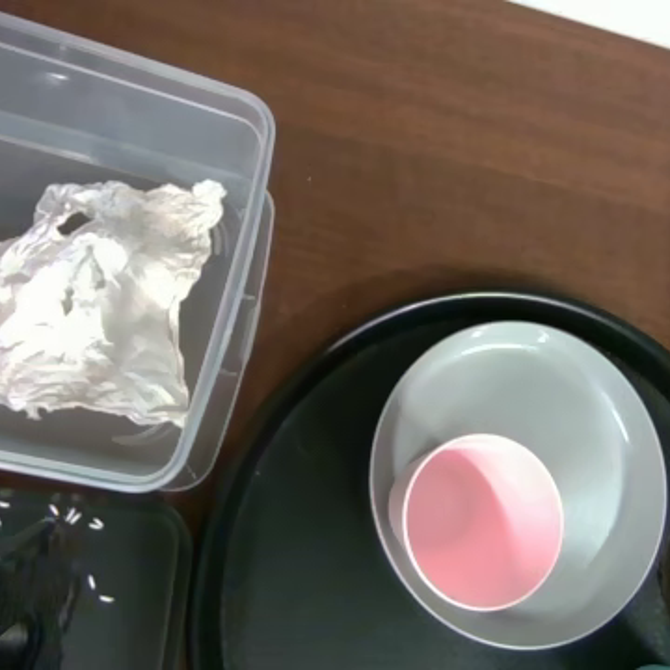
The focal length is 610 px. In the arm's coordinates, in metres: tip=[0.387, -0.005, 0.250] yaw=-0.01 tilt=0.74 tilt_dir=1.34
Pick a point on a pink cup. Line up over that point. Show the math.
Pink cup: at (481, 522)
Where the gripper would land: (278, 510)
Error right in the image: about 0.116 m
Error up in the image: about -0.006 m
Image right, in the arm's axes = (cos(yaw), sin(yaw)) = (cos(-0.01), sin(-0.01)) = (1.000, -0.010)
Image up, in the arm's axes = (-sin(yaw), cos(yaw)) = (0.010, 1.000)
Move = error right * image right + error up * image up = 0.116 * (1.000, -0.010) + (-0.006) * (0.010, 1.000) = (0.116, -0.007) m
New position = tip + move = (0.387, -0.005) + (0.116, -0.007) = (0.503, -0.012) m
Distance to move = sqrt(0.116^2 + (-0.007)^2) = 0.116 m
Lined up before moving (within 0.02 m)? 0.116 >= 0.02, so no
